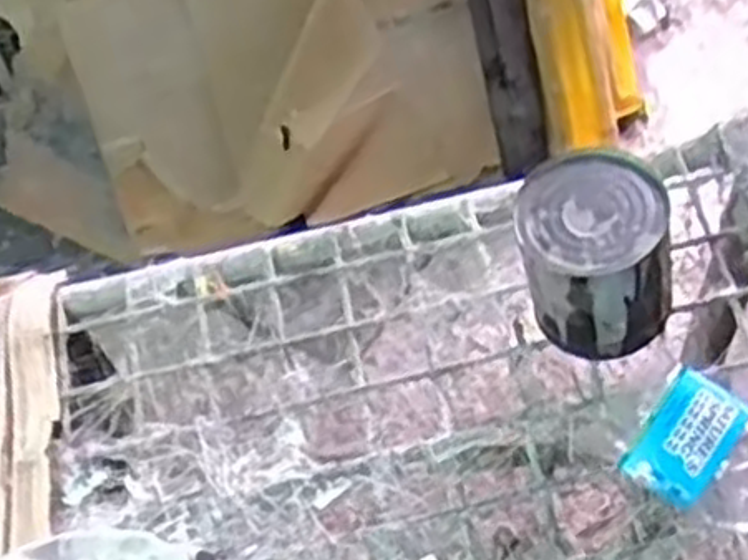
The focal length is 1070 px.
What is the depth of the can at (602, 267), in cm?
72.7
